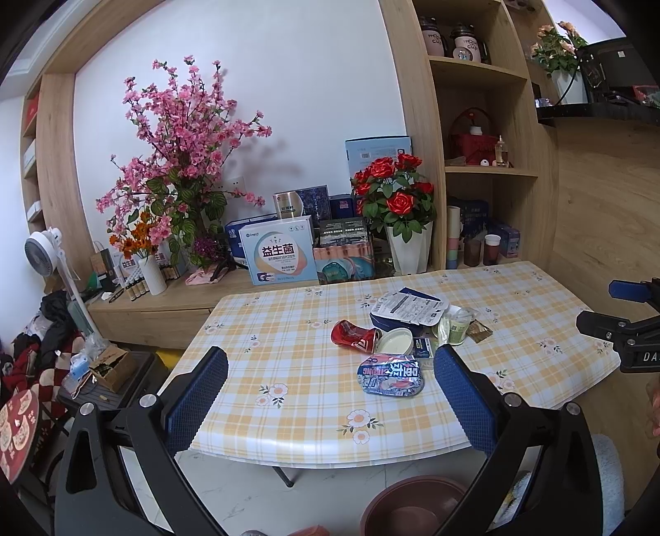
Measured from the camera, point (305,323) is 68cm away.
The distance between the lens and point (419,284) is 77cm.
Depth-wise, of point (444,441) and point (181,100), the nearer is point (444,441).
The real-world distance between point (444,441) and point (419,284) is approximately 53cm.
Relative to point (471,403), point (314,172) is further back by 100cm.
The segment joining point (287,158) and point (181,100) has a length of 56cm.
